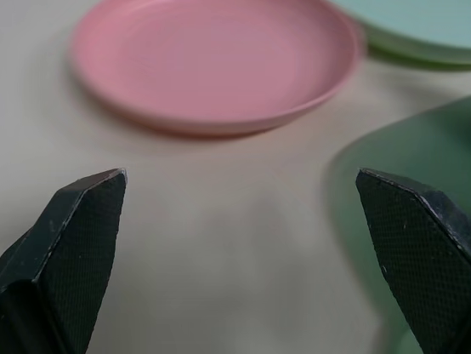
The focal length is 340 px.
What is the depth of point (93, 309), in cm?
7.5
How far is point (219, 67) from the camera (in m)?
0.24
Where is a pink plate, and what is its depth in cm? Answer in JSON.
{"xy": [212, 51], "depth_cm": 25.6}
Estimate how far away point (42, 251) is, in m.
0.06
